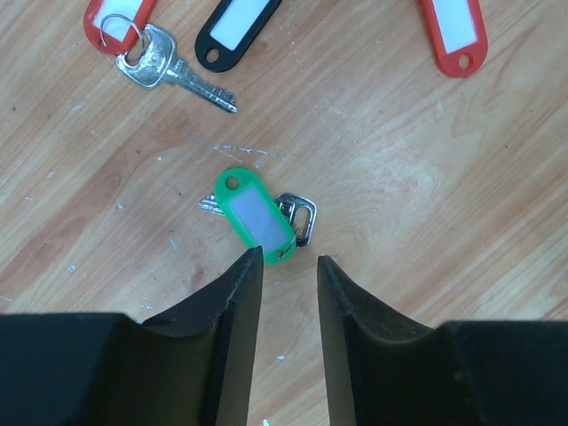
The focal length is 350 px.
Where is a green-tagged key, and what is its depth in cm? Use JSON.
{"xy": [243, 199], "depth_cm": 15.5}
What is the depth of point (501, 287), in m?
0.173
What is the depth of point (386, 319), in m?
0.077
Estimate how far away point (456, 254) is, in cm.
16.9
